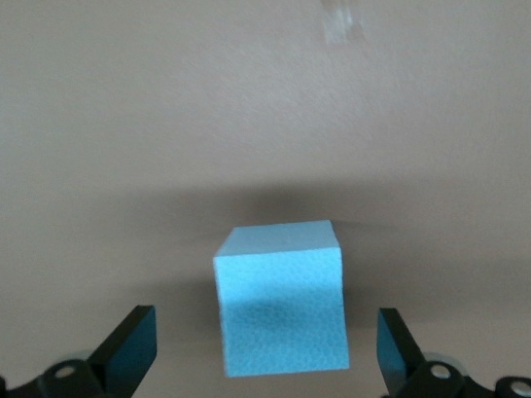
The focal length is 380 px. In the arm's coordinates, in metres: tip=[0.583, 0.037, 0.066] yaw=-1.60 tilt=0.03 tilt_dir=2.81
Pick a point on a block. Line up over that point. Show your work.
Block: pixel (281, 309)
Spot straight below the gripper: (268, 315)
Gap right in the picture ≈ 0.006 m
Gap up in the picture ≈ 0.002 m
Picture right, in the arm's axes = (cos(yaw), sin(yaw)) = (cos(-1.60), sin(-1.60)) = (-0.029, -1.000)
Picture up, in the arm's axes = (-sin(yaw), cos(yaw)) = (1.000, -0.029)
Move = gap right × picture right + gap up × picture up = 0.006 × (-0.029, -1.000) + 0.002 × (1.000, -0.029) = (0.002, -0.006) m
New position = tip + move = (0.583, 0.037) + (0.002, -0.006) = (0.585, 0.031) m
Length of the move = √(0.002² + (-0.006)²) = 0.006 m
Lined up to begin with (within 0.02 m)? 0.006 < 0.02, so yes
